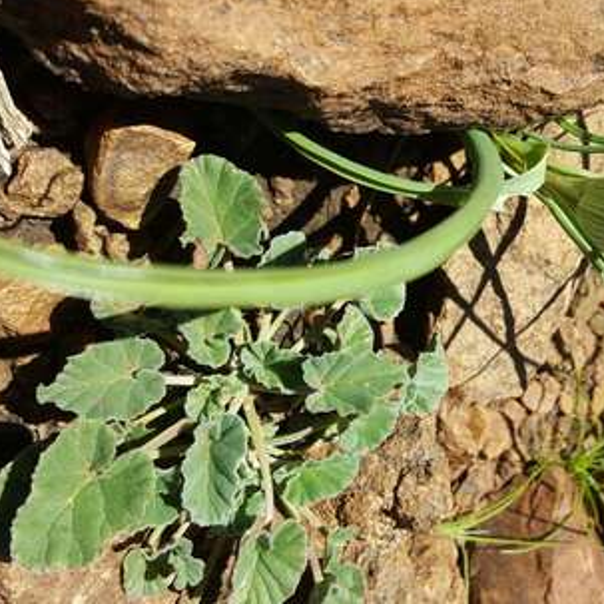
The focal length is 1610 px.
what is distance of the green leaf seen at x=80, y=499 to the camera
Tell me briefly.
The estimated depth of the green leaf seen at x=80, y=499 from the camera is 26 centimeters.
